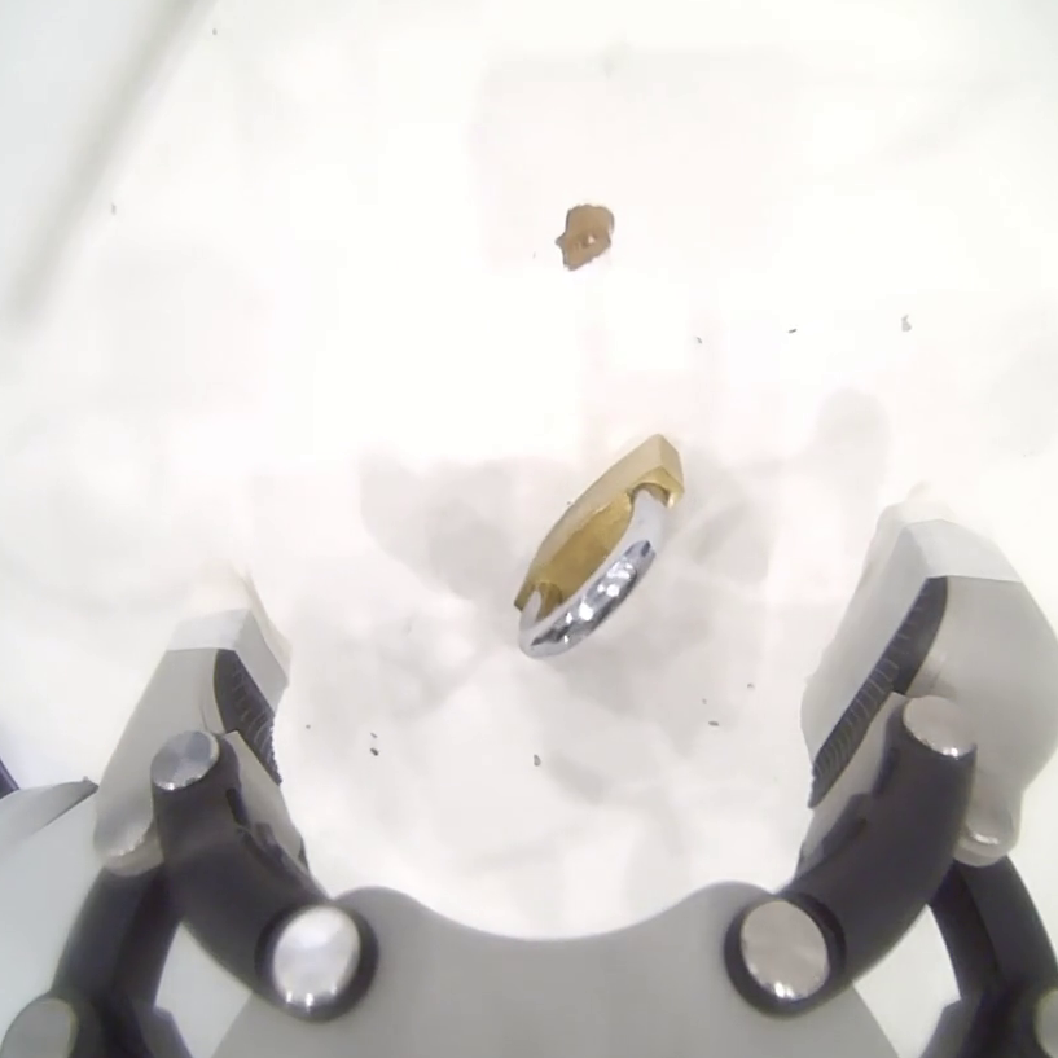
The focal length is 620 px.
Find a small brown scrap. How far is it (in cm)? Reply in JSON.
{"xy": [588, 237], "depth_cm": 13.9}
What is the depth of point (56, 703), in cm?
20.7
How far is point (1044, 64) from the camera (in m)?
0.117
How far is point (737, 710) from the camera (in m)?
0.176
